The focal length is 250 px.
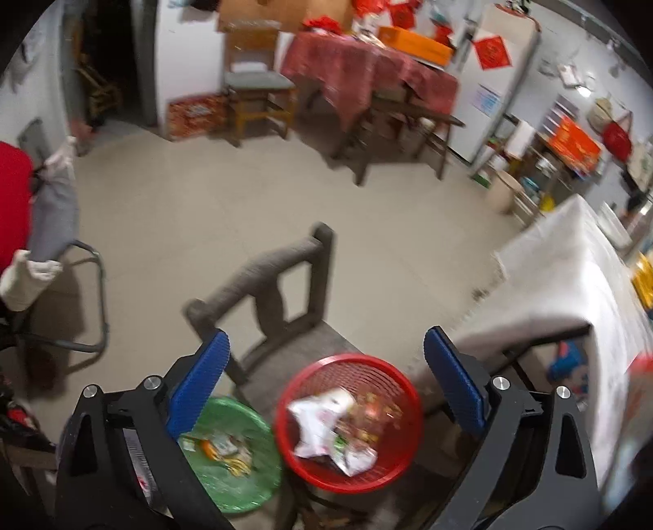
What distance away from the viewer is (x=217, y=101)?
133.3cm

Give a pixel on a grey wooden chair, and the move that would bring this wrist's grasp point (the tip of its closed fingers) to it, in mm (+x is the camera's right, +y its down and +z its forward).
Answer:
(274, 277), offset (-73, -12, 211)

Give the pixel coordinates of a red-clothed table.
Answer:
(367, 78)

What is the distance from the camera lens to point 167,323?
688 mm

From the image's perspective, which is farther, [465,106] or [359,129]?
[465,106]

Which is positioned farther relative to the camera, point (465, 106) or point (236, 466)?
point (465, 106)

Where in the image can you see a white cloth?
(567, 285)

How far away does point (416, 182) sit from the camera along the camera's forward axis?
1.56 meters

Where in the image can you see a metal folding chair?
[103,295]

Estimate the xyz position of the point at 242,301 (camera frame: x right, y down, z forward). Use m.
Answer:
(-0.111, 0.052, 0.313)

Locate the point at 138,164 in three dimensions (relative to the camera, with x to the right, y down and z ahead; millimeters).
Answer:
(-1159, -594, 1144)

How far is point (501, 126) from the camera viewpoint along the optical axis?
1.77 m

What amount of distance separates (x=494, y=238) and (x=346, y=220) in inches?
41.46

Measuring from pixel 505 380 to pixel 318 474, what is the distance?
0.32m

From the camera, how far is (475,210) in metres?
1.56

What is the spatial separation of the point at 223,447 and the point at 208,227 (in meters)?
0.83

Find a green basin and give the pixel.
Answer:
(241, 485)

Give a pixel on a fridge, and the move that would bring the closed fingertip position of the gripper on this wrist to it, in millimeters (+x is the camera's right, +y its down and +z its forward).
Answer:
(502, 82), offset (1568, -1634, 1260)

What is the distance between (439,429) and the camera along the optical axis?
629 millimetres

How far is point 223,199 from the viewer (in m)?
1.09

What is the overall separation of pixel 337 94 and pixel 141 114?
6.288ft

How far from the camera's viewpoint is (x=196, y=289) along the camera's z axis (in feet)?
2.60
